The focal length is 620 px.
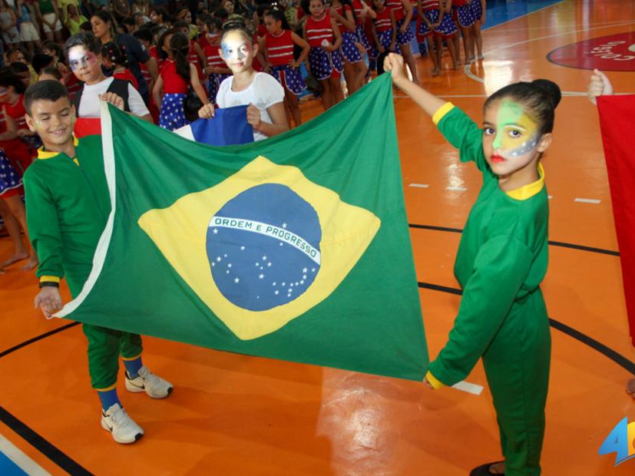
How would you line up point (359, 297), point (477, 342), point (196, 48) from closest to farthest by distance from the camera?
point (477, 342) < point (359, 297) < point (196, 48)

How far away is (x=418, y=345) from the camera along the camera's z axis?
8.12 feet

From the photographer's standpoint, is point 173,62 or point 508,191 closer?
point 508,191

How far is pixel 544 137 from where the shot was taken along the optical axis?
2123mm

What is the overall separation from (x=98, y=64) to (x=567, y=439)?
3.51m

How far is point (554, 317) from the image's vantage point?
3800mm

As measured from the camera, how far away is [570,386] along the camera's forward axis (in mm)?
3232

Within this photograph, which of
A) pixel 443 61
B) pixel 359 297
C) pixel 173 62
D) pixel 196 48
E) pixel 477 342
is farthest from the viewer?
pixel 443 61

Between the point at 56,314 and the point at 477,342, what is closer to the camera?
the point at 477,342

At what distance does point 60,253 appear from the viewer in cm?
294

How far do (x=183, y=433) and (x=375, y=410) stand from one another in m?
1.03

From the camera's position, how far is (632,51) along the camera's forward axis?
10.6 meters

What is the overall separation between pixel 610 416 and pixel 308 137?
1.95m

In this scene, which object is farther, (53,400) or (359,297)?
(53,400)

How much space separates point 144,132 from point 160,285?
0.75 m

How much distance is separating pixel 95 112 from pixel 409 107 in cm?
601

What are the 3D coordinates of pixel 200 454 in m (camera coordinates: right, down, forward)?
(-0.59, 1.10, 3.15)

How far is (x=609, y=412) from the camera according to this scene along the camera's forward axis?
9.93ft

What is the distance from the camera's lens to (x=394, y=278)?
2539 mm

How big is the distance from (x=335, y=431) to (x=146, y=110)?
2450 millimetres

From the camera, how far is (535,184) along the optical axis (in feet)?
6.99

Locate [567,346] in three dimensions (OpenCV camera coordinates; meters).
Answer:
(1.40, 0.61, 3.53)

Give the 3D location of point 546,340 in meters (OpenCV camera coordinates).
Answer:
(0.84, 0.38, 2.32)
